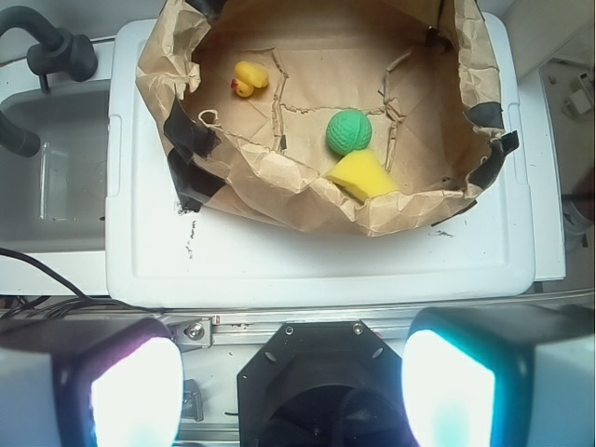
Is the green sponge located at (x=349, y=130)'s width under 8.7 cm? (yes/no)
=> yes
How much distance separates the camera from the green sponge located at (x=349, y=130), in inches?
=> ~10.4 in
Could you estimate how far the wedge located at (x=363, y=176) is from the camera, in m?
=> ~0.262 m
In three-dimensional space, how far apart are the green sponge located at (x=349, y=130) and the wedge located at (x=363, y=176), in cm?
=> ~4.2 cm
